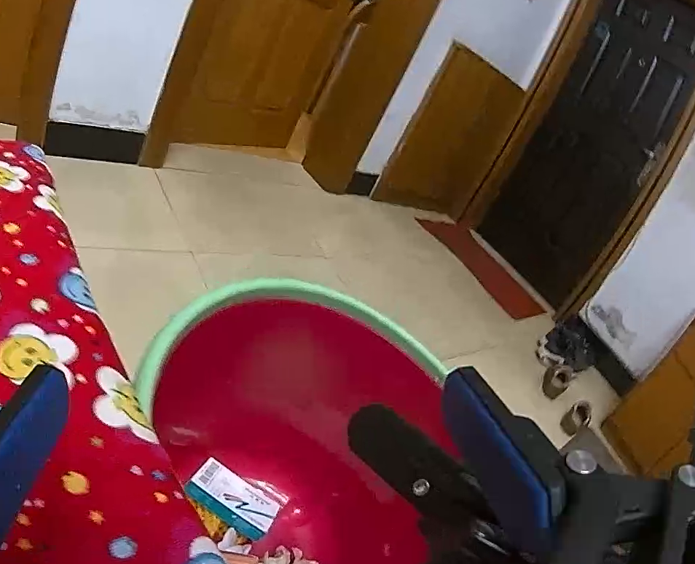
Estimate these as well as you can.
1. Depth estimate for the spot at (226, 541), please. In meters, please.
0.359
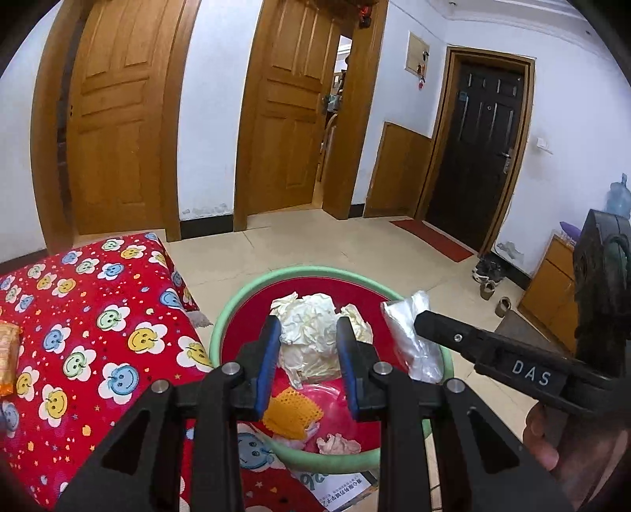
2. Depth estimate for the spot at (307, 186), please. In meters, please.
2.114
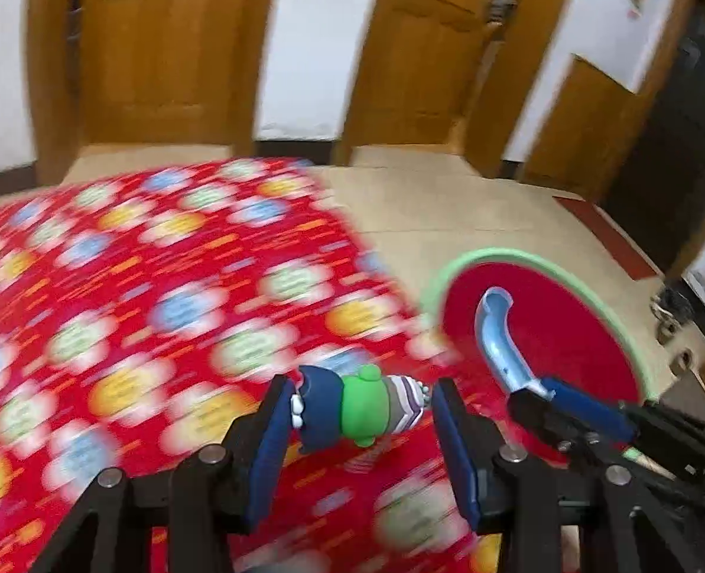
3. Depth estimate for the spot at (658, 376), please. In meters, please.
1.061
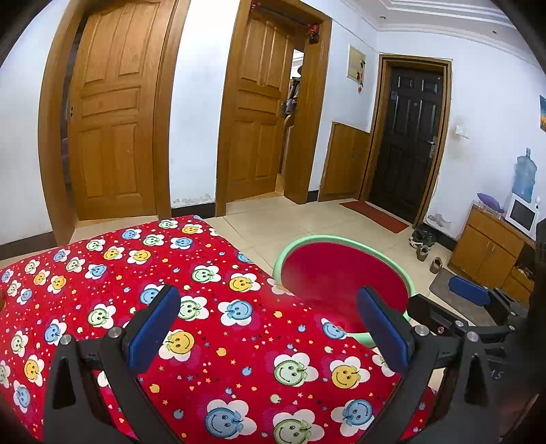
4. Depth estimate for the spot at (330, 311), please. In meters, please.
0.484
